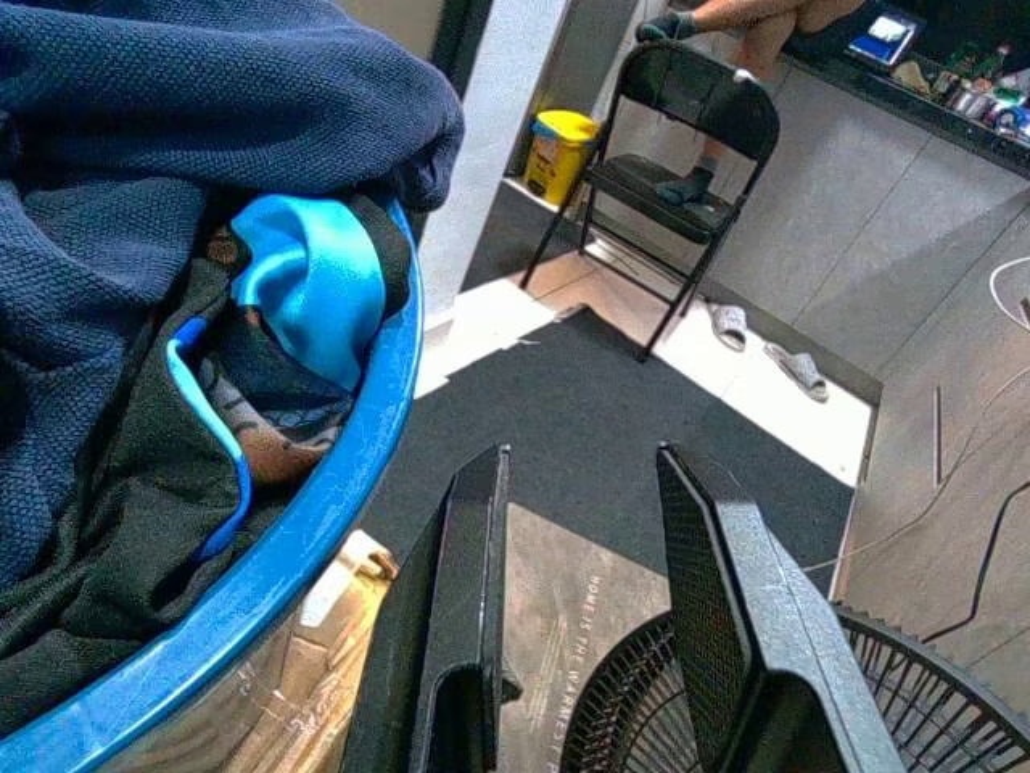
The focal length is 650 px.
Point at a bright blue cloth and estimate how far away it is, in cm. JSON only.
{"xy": [313, 277], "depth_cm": 16.2}
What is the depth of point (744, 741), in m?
0.071
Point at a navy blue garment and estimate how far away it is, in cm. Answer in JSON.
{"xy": [134, 116], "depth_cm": 14.9}
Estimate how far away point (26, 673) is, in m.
0.110
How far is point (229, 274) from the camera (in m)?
0.162
